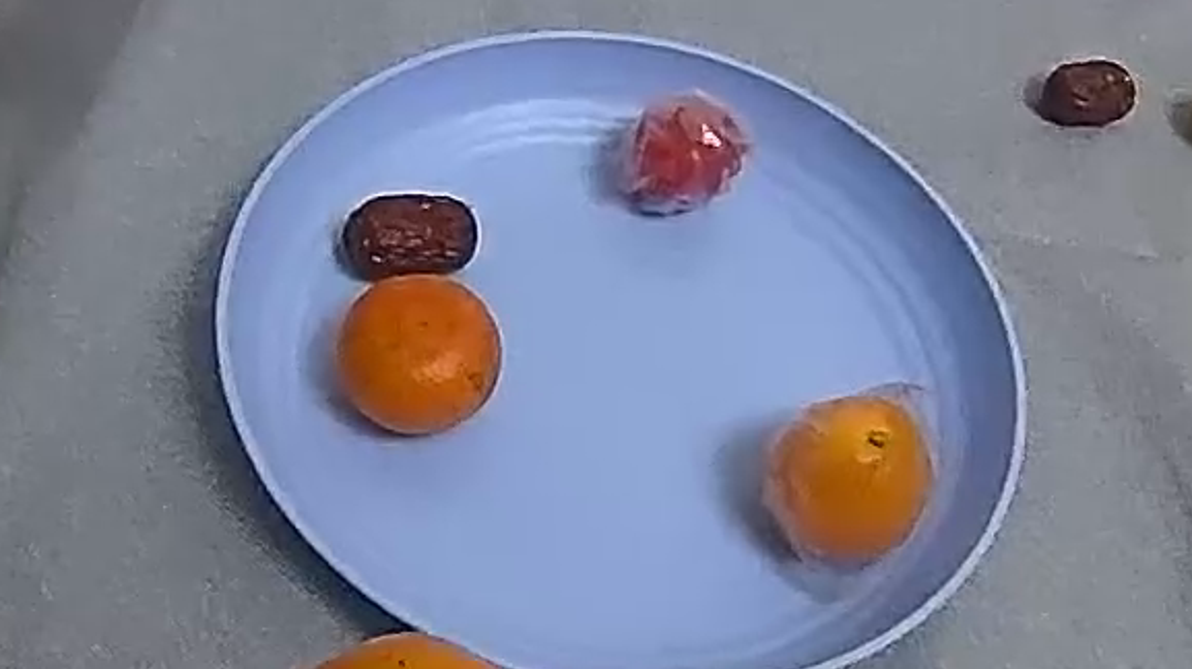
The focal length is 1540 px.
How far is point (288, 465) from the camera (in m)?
0.350
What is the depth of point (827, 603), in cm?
34.8
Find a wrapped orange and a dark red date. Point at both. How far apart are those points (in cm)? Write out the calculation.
Wrapped orange: pixel (852, 473), depth ≈ 33.7 cm
Dark red date: pixel (405, 236), depth ≈ 38.4 cm
Offset across the image ≈ 11.6 cm
Depth offset = 38.4 − 33.7 = 4.7 cm
Distance = √(offset across the image² + depth offset²) = √(11.6² + 4.7²) = 12.5 cm
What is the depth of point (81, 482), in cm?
34.9
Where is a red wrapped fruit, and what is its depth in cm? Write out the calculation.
Position in the image: (678, 153)
Opposite edges: (620, 177), (741, 128)
Apparent span = √((741 − 620)² + (177 − 128)²) = 131 px
Real span ≈ 3.5 cm
Depth = focal length × real span ÷ apparent span = 1540 × 3.5 ÷ 131 = 41.1 cm
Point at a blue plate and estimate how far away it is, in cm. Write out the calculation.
Position in the image: (870, 263)
Opposite edges: (242, 194), (996, 532)
Apparent span = √((996 − 242)² + (532 − 194)²) = 826 px
Real span ≈ 20.0 cm
Depth = focal length × real span ÷ apparent span = 1540 × 20.0 ÷ 826 = 37.3 cm
